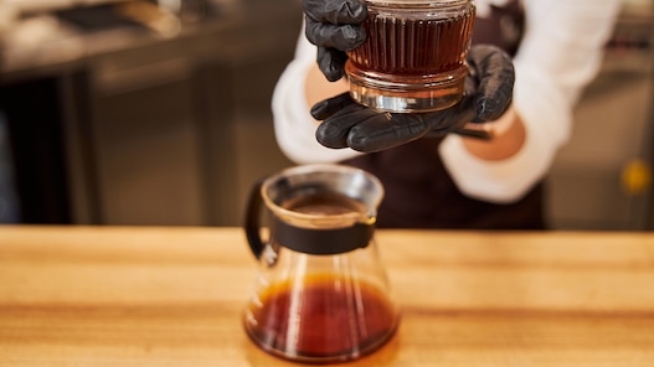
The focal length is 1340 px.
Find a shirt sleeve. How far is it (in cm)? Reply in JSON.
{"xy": [551, 58], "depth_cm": 126.9}
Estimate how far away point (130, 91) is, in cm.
177.7
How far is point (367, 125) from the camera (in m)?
0.881
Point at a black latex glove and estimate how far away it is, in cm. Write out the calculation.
Location: (420, 124)
Edge pixels: (318, 139), (514, 82)
Size in the image = sqrt((514 - 318)**2 + (139 - 82)**2) = 204 px
True size ~ 13.7 cm
Depth = focal length * true size / size in the image = 1340 * 13.7 / 204 = 90.0 cm
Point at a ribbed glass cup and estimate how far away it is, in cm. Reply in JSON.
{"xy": [412, 19], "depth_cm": 86.1}
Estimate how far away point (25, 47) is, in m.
1.656
